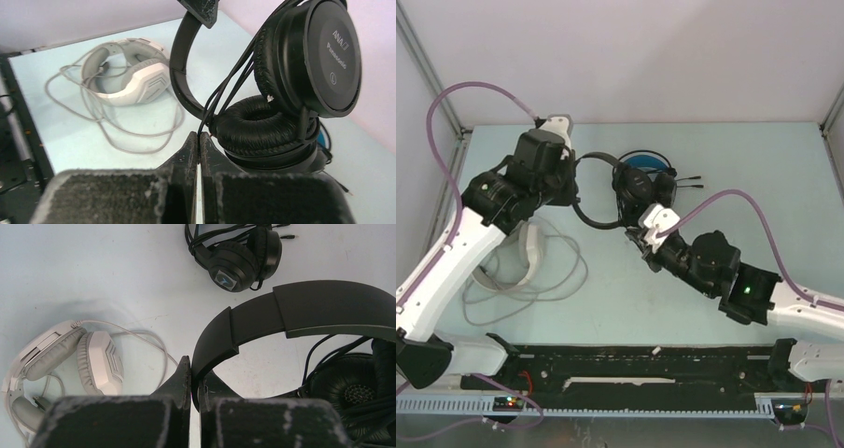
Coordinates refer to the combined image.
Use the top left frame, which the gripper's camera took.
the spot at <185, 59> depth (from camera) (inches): 8
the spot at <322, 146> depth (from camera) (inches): 17
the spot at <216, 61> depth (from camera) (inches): 25
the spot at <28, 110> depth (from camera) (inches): 17
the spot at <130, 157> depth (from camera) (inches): 16
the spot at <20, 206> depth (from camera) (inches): 13
